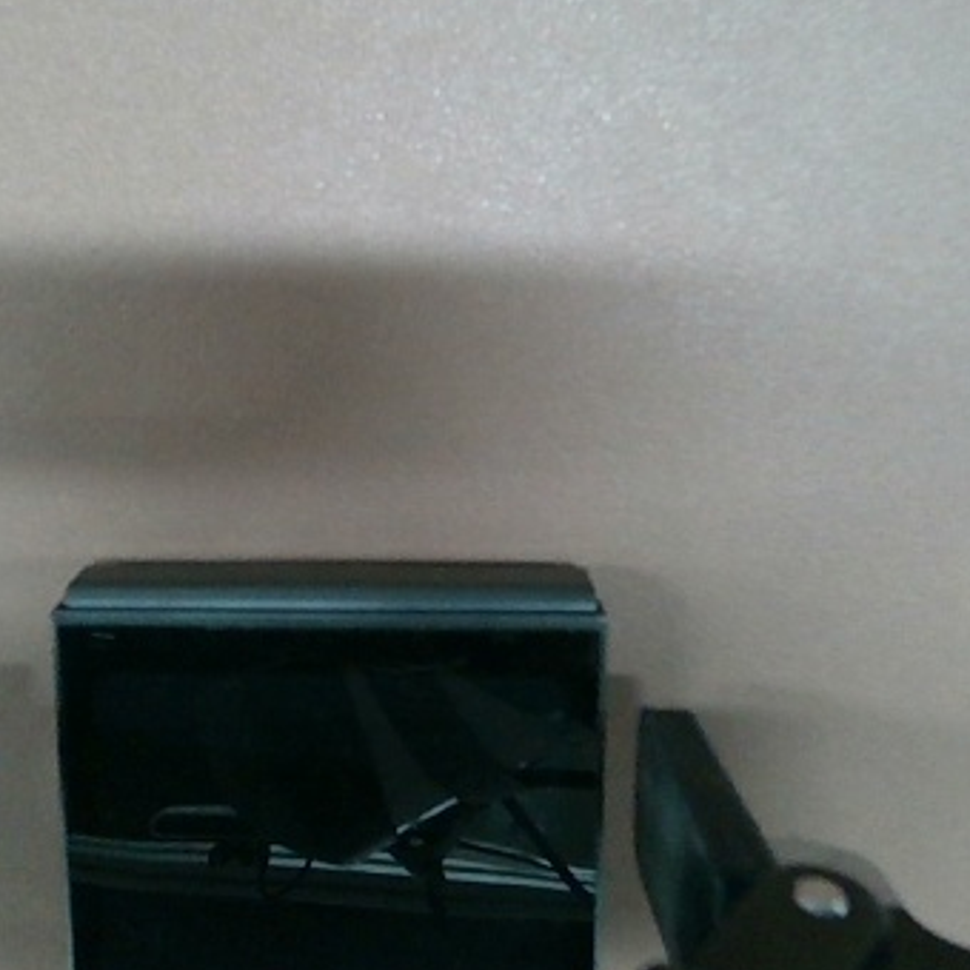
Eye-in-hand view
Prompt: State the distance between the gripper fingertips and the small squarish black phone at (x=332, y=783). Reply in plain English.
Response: approx 2.3 centimeters

